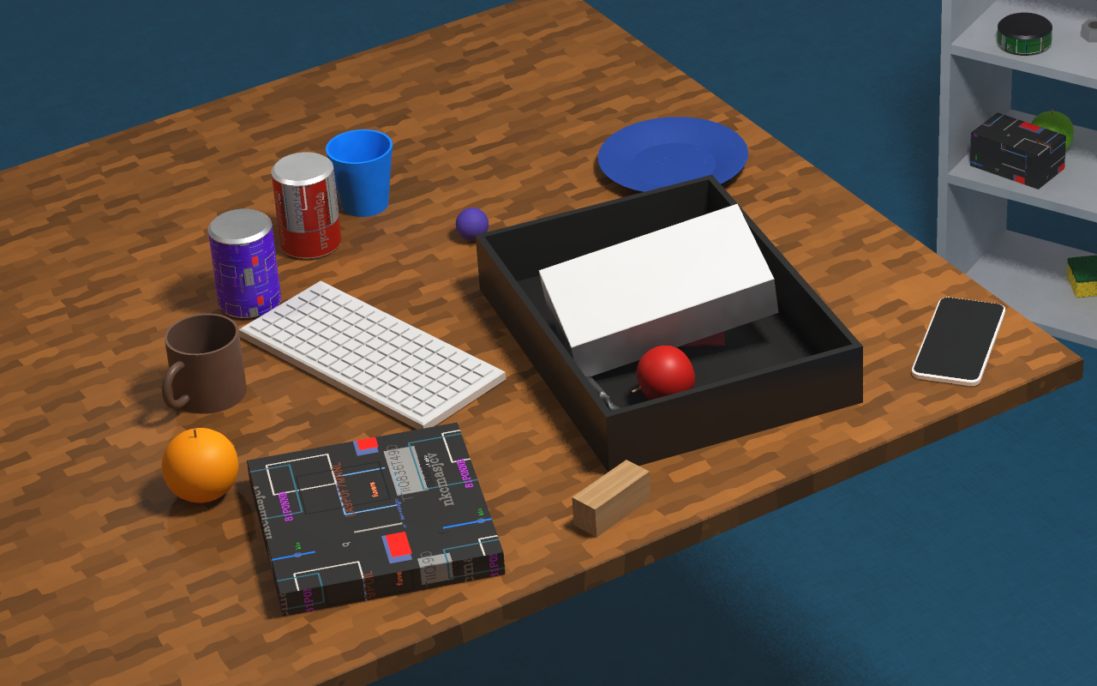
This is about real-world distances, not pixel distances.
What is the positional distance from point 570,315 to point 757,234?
267 mm

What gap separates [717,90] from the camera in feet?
18.191

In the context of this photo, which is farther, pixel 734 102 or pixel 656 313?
pixel 734 102

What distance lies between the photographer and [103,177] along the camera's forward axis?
145.83 inches

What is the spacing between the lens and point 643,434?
311.7cm

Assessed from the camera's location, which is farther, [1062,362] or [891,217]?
[891,217]

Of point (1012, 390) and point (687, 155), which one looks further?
point (687, 155)

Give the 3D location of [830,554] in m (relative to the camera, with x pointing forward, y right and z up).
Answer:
(4.374, 0.420, -0.315)

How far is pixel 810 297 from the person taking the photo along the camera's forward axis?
325.6 centimetres

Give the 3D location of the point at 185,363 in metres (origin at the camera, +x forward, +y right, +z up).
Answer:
(3.229, -0.399, -0.022)

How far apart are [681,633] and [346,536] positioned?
1.310 meters

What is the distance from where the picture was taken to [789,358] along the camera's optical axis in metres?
3.282

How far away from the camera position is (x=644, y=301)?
3.238 meters

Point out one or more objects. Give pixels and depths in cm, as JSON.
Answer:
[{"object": "box", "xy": [659, 291], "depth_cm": 324.4}, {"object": "keyboard", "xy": [373, 356], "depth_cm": 330.8}]

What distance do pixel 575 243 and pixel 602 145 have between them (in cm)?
25.3

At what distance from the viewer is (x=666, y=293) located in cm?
324.0

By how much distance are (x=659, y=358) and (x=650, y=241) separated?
16.9cm

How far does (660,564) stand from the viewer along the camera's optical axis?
4376 millimetres
